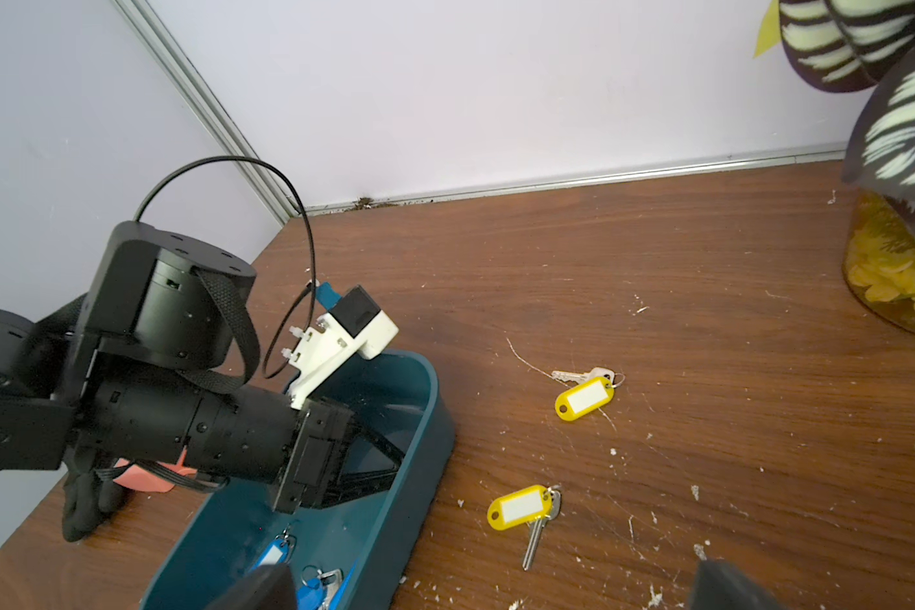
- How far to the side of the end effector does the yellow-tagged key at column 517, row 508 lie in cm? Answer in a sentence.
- The off-center distance of the yellow-tagged key at column 517, row 508 from the gripper centerline is 2.4 centimeters to the right.
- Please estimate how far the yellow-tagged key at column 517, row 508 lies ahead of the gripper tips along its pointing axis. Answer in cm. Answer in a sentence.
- Depth-wise, along the approach, the yellow-tagged key at column 517, row 508 lies in front of the fingers by 17.4 centimeters.
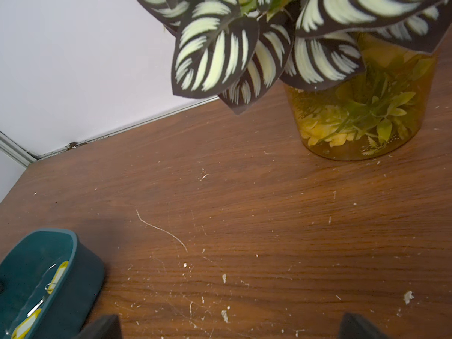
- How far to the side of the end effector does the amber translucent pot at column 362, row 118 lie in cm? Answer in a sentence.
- The off-center distance of the amber translucent pot from the gripper centerline is 13.6 centimeters to the right.
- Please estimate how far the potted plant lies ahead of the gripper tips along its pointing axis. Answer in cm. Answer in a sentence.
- Depth-wise, along the approach, the potted plant lies in front of the fingers by 5.6 centimeters.
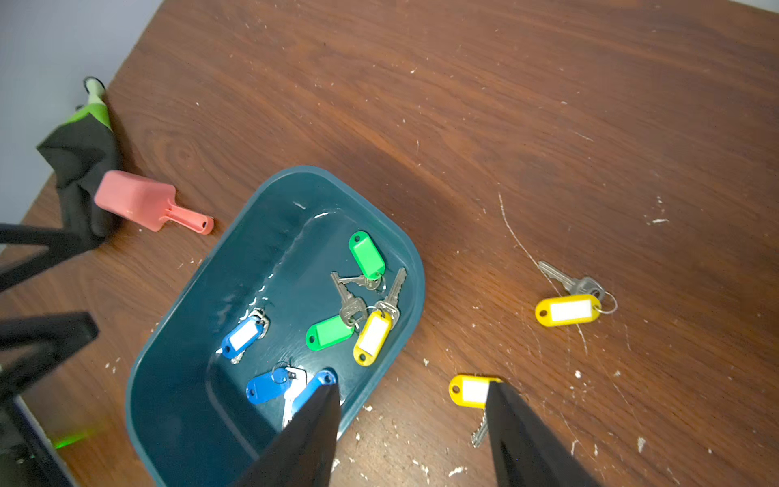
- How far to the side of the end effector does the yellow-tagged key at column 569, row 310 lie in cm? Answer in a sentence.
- The off-center distance of the yellow-tagged key at column 569, row 310 from the gripper centerline is 12.7 centimeters to the right.
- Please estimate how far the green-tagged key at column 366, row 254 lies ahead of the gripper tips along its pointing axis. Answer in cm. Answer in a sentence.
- Depth-wise, along the approach, the green-tagged key at column 366, row 254 lies in front of the fingers by 16.7 centimeters.
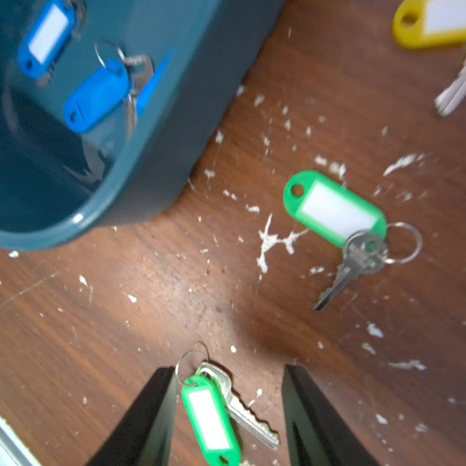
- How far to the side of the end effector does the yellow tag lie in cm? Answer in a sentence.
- The off-center distance of the yellow tag from the gripper centerline is 8.3 centimeters to the right.
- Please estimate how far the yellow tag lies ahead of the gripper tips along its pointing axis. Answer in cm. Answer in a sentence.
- Depth-wise, along the approach, the yellow tag lies in front of the fingers by 7.4 centimeters.
